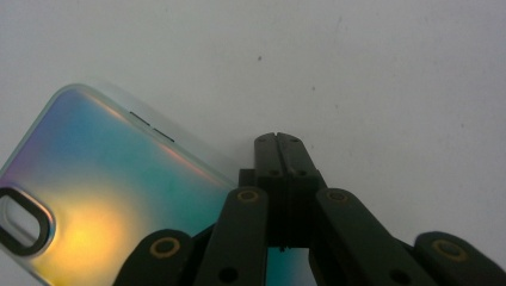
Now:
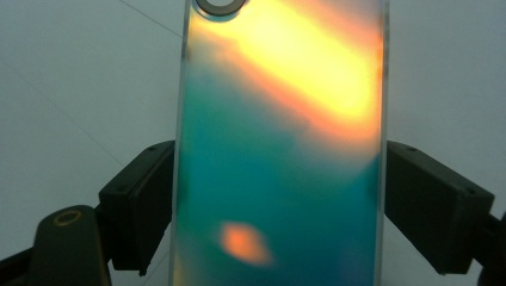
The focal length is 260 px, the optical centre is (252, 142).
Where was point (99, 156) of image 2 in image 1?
out of view
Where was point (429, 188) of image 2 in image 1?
on the gripper
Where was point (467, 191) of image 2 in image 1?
on the gripper
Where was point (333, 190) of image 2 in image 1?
out of view
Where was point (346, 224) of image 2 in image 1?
out of view
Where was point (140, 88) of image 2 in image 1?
out of view
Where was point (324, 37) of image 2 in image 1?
out of view
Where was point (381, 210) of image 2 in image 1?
out of view
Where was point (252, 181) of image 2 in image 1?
out of view
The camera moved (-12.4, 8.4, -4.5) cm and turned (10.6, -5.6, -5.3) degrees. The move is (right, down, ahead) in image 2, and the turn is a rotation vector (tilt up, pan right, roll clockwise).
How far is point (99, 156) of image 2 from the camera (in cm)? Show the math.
Same point in image 1: out of view, so can't triangulate
Depth: about 16.6 cm
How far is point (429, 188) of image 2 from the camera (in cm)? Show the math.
Same point in image 1: it moves with the camera, so can't triangulate
Depth: about 6.9 cm
